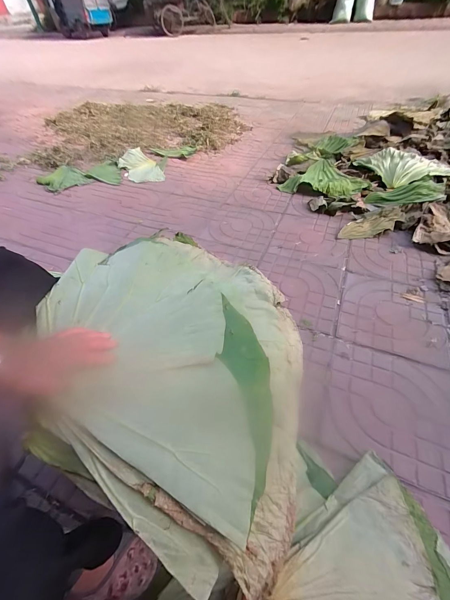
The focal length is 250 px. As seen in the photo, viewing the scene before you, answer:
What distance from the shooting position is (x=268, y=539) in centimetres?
33.0

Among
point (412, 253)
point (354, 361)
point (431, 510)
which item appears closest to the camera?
point (431, 510)

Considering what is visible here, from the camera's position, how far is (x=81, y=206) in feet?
4.22

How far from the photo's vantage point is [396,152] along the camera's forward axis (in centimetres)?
129.7

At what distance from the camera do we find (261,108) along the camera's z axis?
7.623 feet

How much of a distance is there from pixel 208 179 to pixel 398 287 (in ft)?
3.65

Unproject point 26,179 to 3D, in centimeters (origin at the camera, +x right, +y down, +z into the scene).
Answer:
(-116.7, -70.7, 148.1)

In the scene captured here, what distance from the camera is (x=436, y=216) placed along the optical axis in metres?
0.97

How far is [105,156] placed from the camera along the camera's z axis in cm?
161.0

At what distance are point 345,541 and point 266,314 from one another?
424 millimetres

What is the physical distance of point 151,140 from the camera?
1.77 m

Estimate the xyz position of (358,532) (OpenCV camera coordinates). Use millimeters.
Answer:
(240, 420, 462)

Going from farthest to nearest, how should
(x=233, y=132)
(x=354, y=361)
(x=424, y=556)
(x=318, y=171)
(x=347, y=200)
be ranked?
1. (x=233, y=132)
2. (x=318, y=171)
3. (x=347, y=200)
4. (x=354, y=361)
5. (x=424, y=556)

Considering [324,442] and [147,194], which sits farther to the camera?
[147,194]

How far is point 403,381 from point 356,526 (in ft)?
1.18

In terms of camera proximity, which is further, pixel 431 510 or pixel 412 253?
pixel 412 253

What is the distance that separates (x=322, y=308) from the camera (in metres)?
0.82

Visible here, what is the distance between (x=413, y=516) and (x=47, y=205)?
174.4 cm

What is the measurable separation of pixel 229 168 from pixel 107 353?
1.44m

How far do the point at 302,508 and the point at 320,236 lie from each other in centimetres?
91.8

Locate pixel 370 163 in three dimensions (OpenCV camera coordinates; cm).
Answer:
(75.5, -70.8, 133.3)

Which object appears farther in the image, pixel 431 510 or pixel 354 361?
pixel 354 361

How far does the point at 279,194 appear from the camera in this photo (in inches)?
51.58
